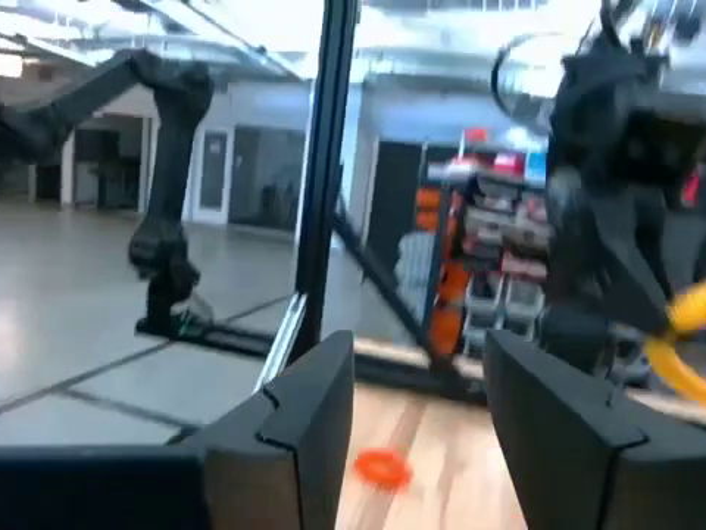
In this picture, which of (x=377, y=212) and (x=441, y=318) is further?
(x=377, y=212)

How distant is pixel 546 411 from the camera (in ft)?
0.242

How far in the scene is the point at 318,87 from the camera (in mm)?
624

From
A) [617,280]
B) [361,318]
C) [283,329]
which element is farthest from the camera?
[361,318]

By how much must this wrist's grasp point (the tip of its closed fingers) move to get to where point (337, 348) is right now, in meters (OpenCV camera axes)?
(-0.018, -0.003, -0.015)

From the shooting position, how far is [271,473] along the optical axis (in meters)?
0.049

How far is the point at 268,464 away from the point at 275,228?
5.246m

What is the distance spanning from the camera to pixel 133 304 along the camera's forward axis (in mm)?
3597

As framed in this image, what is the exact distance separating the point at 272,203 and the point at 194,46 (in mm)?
1729

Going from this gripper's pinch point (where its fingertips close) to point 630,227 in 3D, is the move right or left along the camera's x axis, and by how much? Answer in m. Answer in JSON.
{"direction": "right", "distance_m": 0.125}

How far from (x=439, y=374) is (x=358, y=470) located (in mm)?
224

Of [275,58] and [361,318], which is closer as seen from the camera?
[361,318]

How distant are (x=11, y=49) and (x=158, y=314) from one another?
5.239 m

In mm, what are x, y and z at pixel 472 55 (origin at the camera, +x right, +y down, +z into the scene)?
(1076, -1881, 4228)

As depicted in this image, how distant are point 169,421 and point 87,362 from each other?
2.574ft

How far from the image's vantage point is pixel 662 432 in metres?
0.059

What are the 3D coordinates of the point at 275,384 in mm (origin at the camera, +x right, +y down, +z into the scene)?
(-12, 19, 76)

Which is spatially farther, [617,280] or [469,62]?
[469,62]

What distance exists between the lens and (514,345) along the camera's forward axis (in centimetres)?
9.3

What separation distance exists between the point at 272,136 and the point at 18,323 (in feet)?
9.546

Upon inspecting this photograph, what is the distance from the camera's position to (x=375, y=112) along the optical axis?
4.483 meters

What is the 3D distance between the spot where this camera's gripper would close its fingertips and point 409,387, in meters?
0.554

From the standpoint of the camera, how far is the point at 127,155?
16.554 ft

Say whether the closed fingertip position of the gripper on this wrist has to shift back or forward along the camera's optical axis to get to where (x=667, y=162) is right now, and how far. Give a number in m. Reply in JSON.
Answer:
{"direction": "forward", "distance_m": 0.137}

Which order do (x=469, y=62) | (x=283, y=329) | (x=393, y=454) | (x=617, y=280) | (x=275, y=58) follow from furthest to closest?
1. (x=275, y=58)
2. (x=469, y=62)
3. (x=283, y=329)
4. (x=393, y=454)
5. (x=617, y=280)

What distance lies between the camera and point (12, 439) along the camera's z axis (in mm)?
1796

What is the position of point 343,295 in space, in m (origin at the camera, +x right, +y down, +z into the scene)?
(-0.078, 0.254, 4.018)
